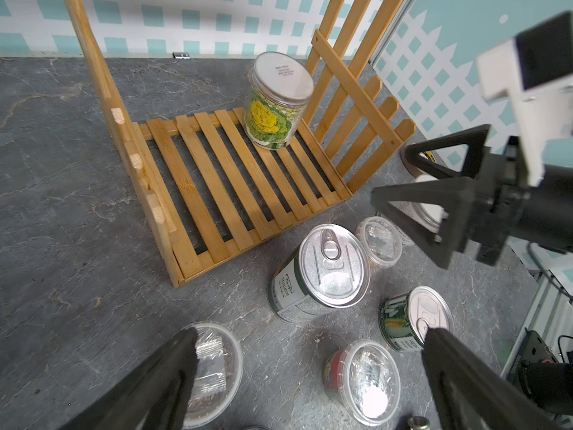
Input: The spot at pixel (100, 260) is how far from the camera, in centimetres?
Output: About 27 cm from the camera.
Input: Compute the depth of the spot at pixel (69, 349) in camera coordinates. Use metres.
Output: Estimated at 0.24 m.
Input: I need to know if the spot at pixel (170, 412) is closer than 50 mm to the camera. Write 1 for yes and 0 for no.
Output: 0
